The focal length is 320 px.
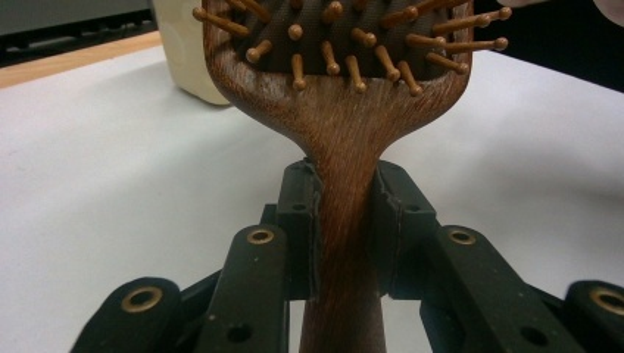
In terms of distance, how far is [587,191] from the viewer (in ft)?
0.853

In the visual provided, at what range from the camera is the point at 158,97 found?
1.024 feet

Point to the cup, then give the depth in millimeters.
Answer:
(183, 50), 278 millimeters

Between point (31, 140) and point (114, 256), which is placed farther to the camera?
point (31, 140)

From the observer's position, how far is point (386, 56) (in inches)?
3.71

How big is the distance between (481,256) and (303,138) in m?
0.057

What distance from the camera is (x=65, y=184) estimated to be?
224mm

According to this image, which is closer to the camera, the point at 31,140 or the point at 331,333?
the point at 331,333

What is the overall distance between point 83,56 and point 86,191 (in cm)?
28.3

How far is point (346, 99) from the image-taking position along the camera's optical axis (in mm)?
98

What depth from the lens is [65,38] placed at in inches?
66.73

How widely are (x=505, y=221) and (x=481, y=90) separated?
0.207 metres

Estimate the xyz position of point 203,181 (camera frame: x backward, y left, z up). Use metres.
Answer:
(-0.235, 0.080, -0.004)

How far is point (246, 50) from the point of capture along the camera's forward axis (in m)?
0.094

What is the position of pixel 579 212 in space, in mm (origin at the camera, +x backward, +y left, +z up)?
(-242, -204, -27)

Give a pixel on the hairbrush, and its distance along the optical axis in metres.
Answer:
[339, 124], 0.098 metres

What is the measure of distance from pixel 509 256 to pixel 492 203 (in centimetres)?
4.7

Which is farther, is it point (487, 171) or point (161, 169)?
point (487, 171)

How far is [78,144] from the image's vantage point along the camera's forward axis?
254 millimetres
